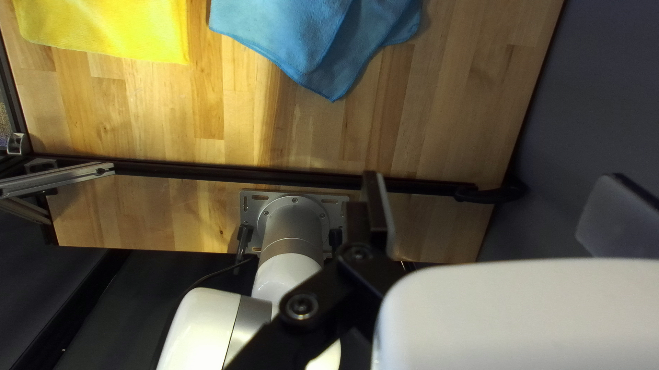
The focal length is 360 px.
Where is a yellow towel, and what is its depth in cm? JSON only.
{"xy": [127, 28], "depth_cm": 48.9}
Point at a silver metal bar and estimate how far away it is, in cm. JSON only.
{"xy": [26, 184], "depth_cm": 47.9}
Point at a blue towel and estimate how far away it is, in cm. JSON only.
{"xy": [319, 36], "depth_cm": 49.2}
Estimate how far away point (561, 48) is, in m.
0.516
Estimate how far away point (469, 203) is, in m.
0.646
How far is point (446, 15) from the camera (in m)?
0.520
